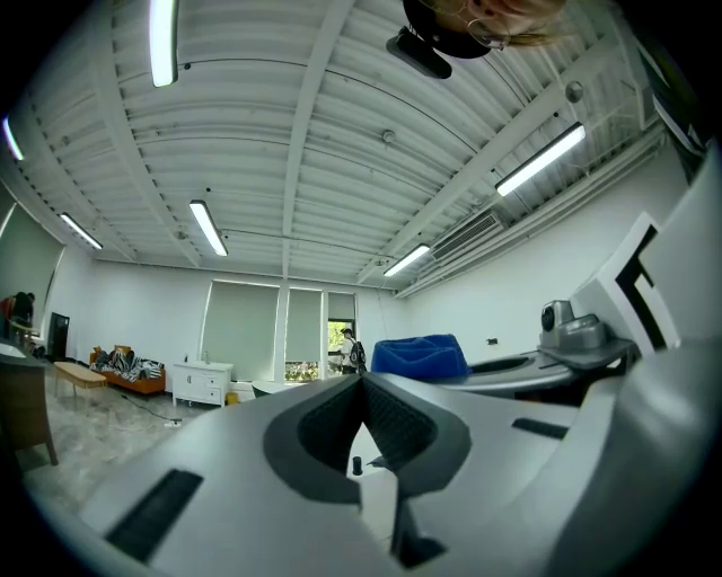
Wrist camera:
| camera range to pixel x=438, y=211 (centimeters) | 197.4 |
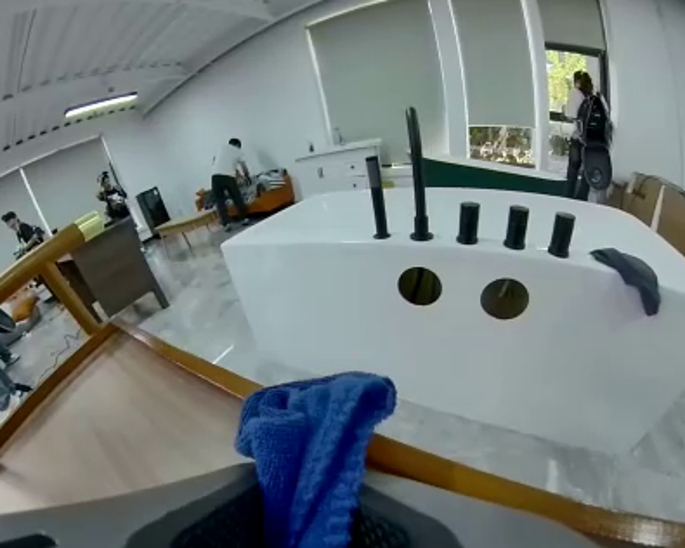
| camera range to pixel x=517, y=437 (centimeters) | 68.3 |
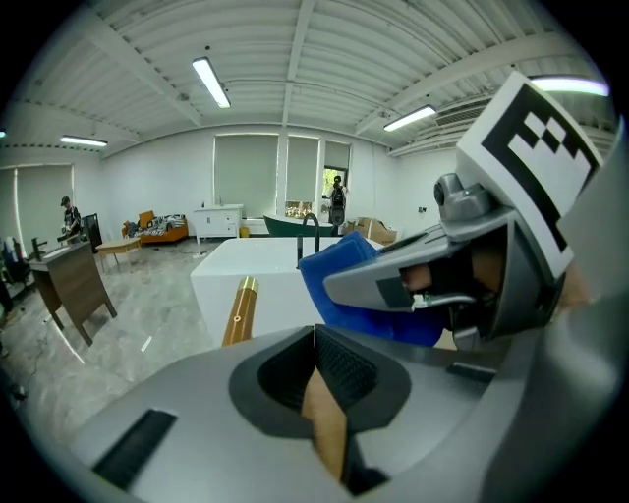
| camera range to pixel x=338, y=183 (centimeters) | 331.7 |
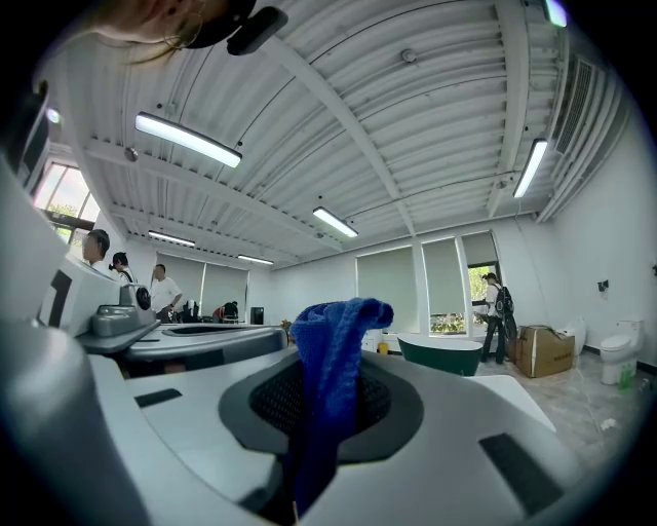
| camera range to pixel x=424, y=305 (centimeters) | 307.3 |
